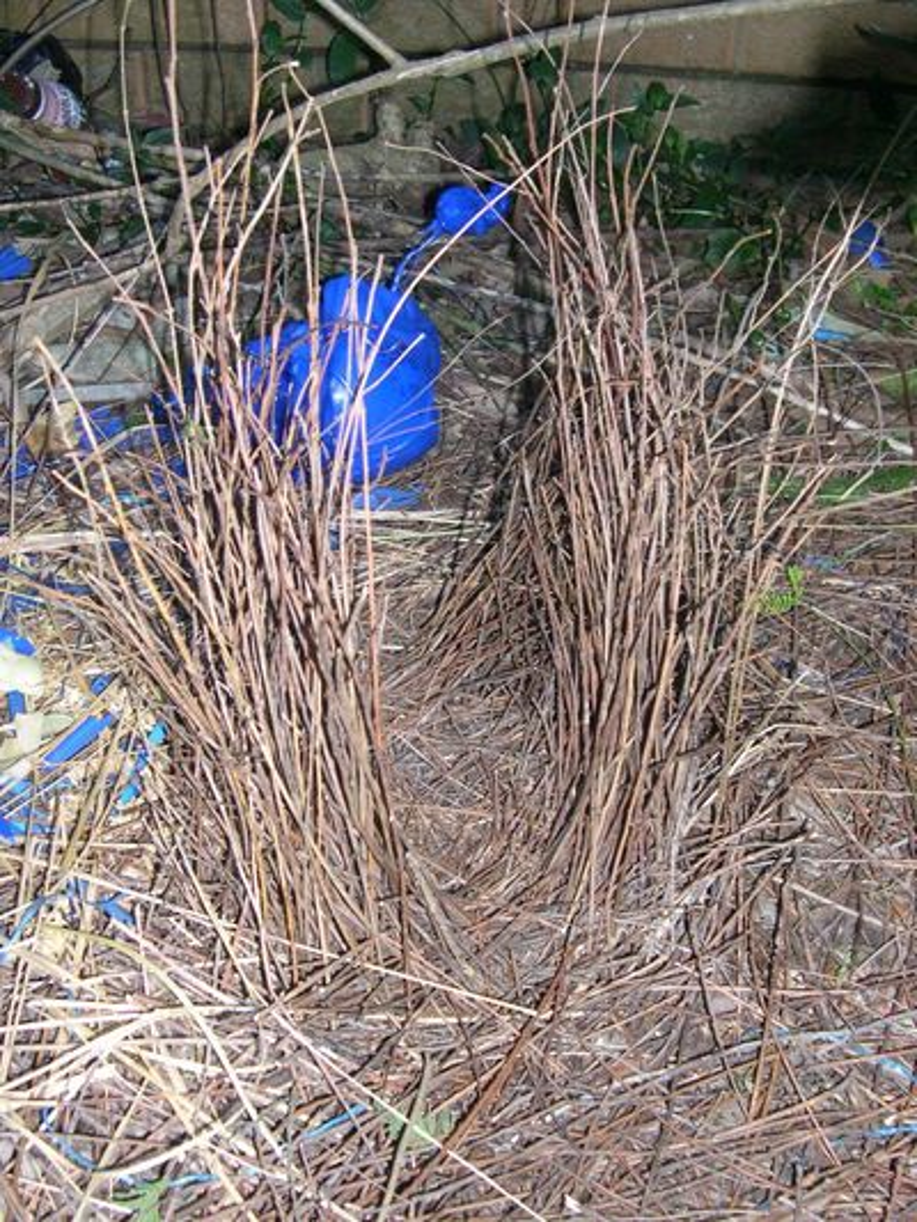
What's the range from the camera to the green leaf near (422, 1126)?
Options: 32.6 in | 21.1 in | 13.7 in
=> 32.6 in
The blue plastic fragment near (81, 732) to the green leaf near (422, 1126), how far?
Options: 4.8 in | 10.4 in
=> 10.4 in
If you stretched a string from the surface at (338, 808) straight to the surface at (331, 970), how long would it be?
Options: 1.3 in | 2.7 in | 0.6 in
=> 2.7 in
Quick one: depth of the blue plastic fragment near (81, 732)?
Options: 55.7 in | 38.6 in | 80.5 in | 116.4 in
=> 38.6 in
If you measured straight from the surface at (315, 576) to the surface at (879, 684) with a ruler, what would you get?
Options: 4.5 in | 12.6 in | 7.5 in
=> 12.6 in
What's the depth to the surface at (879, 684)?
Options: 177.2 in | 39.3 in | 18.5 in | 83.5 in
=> 39.3 in
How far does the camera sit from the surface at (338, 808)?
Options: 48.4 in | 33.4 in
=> 33.4 in
